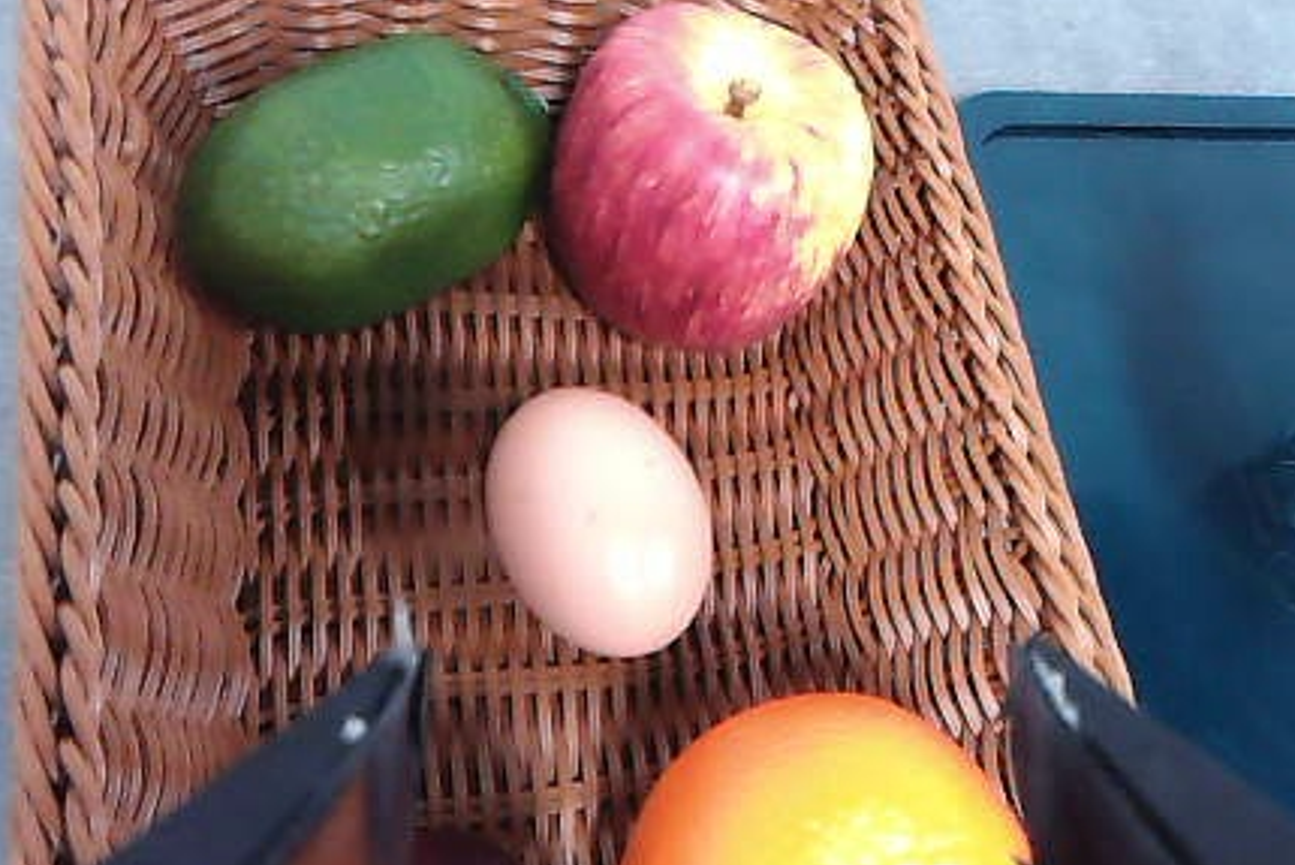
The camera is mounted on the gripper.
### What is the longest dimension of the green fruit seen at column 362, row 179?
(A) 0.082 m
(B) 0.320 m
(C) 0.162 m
(A) 0.082 m

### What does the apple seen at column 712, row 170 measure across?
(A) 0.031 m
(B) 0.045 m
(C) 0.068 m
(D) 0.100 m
(C) 0.068 m

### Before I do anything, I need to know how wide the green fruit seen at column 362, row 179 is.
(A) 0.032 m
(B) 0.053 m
(B) 0.053 m

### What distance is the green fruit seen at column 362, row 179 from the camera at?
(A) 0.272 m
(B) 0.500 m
(A) 0.272 m

